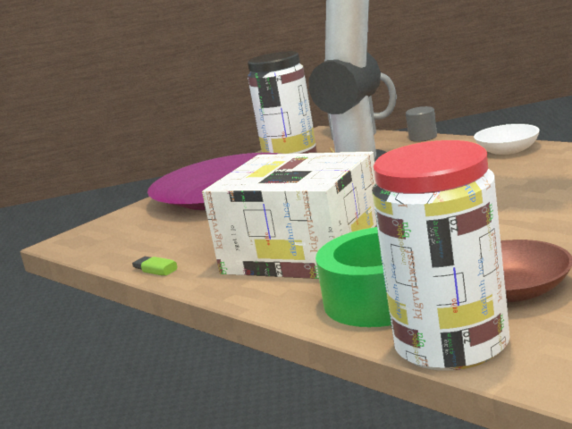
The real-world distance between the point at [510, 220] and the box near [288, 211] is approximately 24 cm.
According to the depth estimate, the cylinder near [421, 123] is 122 cm from the camera.
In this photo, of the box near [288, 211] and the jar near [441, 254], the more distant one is the box.
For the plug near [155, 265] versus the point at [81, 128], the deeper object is the point at [81, 128].
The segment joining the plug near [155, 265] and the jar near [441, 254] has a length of 40 cm.
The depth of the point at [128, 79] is 445 cm.
